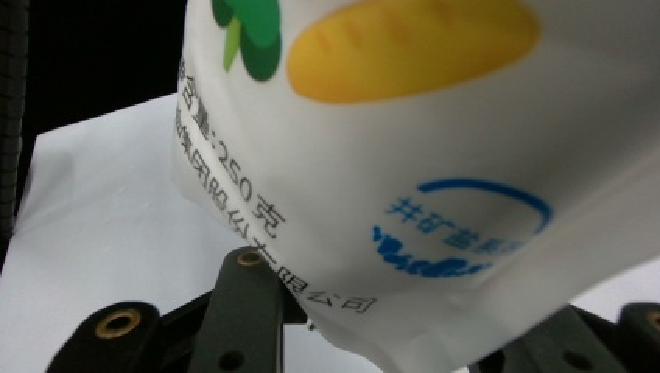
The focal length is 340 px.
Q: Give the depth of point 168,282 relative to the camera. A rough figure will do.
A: 18 centimetres
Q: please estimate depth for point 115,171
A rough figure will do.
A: 26 centimetres
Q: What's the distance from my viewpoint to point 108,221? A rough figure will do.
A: 22 centimetres
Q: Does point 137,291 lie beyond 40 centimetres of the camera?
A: no
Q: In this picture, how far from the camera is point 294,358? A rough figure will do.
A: 15 centimetres
